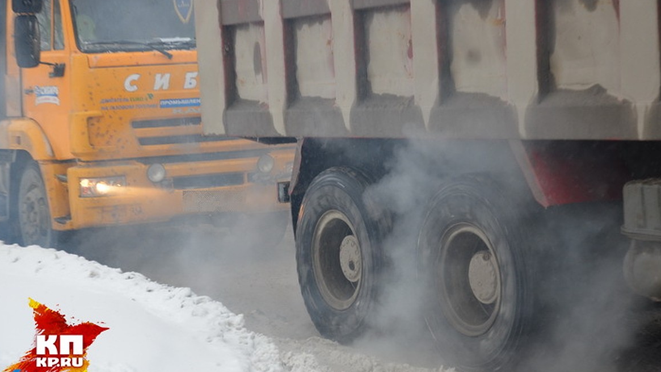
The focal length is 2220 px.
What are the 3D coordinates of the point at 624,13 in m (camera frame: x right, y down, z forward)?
(1.05, -0.62, 7.91)

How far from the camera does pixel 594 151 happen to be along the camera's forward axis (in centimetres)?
937

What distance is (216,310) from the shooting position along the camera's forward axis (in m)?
11.6

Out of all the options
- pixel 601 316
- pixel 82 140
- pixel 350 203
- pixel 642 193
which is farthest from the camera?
pixel 82 140

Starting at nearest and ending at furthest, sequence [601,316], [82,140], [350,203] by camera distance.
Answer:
1. [601,316]
2. [350,203]
3. [82,140]

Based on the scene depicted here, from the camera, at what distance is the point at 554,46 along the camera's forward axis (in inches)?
344

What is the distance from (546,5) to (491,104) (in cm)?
88

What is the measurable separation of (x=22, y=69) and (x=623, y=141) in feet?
35.9

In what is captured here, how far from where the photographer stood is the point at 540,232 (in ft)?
32.0

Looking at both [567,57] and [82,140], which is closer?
[567,57]

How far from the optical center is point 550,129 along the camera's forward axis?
873cm

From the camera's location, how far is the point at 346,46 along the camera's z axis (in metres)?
11.6

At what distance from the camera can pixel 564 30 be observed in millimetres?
8632

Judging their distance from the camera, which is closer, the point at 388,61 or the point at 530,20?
the point at 530,20

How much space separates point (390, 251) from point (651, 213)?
3.55 m

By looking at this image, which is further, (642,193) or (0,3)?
(0,3)

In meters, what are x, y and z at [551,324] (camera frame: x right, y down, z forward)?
(1.00, 0.62, 10.01)

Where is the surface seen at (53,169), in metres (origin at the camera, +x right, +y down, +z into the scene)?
(-2.32, -0.14, 18.60)

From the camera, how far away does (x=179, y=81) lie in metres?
18.5

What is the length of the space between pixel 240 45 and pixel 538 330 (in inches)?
175

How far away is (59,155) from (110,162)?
0.53 m

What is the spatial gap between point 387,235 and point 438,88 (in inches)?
75.6

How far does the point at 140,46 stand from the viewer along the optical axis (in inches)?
725
